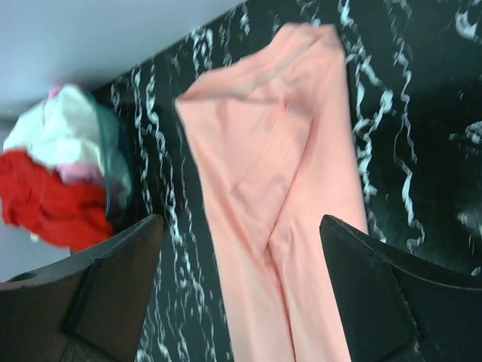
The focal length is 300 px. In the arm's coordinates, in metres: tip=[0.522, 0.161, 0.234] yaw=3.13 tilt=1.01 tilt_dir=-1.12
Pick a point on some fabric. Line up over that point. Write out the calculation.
Fabric: at (265, 118)
Where the gripper would land: (354, 199)
Error right in the image ≈ -0.106 m
Error up in the image ≈ 0.100 m
Image right, in the arm's axes = (cos(yaw), sin(yaw)) = (cos(3.13), sin(3.13)) = (-1.000, 0.012)
Image up, in the arm's axes = (-sin(yaw), cos(yaw)) = (-0.012, -1.000)
Move = error right * image right + error up * image up = -0.106 * (-1.000, 0.012) + 0.100 * (-0.012, -1.000) = (0.105, -0.101) m
New position = tip + move = (0.522, 0.161) + (0.105, -0.101) = (0.627, 0.060) m
Distance to move = sqrt(0.105^2 + (-0.101)^2) = 0.146 m
Lined up already (within 0.02 m)? 0.146 >= 0.02, so no
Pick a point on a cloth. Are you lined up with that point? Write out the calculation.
Cloth: at (65, 215)
Where the gripper would land: (354, 199)
Error right in the image ≈ -0.423 m
Error up in the image ≈ -0.033 m
Image right, in the arm's axes = (cos(yaw), sin(yaw)) = (cos(3.13), sin(3.13)) = (-1.000, 0.012)
Image up, in the arm's axes = (-sin(yaw), cos(yaw)) = (-0.012, -1.000)
Move = error right * image right + error up * image up = -0.423 * (-1.000, 0.012) + (-0.033) * (-0.012, -1.000) = (0.423, 0.028) m
New position = tip + move = (0.522, 0.161) + (0.423, 0.028) = (0.945, 0.189) m
Distance to move = sqrt(0.423^2 + 0.028^2) = 0.424 m
Lined up (within 0.02 m)? 0.424 >= 0.02, so no
